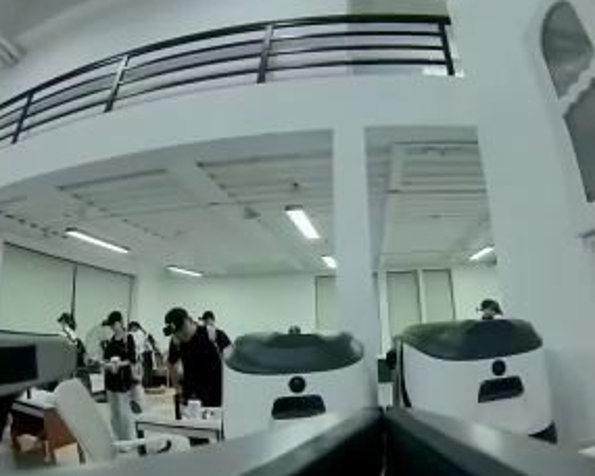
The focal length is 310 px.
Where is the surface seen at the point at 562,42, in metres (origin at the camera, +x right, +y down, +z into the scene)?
(0.609, -0.501, 0.521)

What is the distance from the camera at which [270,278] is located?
6.200m

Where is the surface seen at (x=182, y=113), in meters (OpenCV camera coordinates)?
(-0.902, -0.936, 2.383)

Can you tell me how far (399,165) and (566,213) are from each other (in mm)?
1879

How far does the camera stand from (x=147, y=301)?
6.642 m

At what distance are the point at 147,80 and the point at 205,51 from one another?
2.059 feet

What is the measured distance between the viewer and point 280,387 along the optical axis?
95.8cm

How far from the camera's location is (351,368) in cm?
100.7

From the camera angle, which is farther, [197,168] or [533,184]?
[197,168]

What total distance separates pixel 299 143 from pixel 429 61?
128.9cm

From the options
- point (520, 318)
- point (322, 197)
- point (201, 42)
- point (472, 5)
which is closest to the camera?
point (520, 318)

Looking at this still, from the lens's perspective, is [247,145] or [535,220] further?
[247,145]

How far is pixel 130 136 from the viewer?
2470mm

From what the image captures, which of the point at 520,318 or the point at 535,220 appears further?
the point at 520,318

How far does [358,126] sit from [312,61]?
36.79 inches

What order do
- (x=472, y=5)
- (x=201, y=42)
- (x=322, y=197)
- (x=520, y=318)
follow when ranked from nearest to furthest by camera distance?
1. (x=520, y=318)
2. (x=472, y=5)
3. (x=201, y=42)
4. (x=322, y=197)

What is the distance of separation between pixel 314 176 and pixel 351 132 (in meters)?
1.282

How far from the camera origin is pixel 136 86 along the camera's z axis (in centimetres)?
289.8

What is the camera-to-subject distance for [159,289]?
6636mm

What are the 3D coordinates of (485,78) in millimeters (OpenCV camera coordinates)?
(1118, -1034, 1616)

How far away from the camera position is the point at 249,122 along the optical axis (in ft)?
7.300

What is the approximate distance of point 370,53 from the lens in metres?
2.422

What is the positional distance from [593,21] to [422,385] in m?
1.149
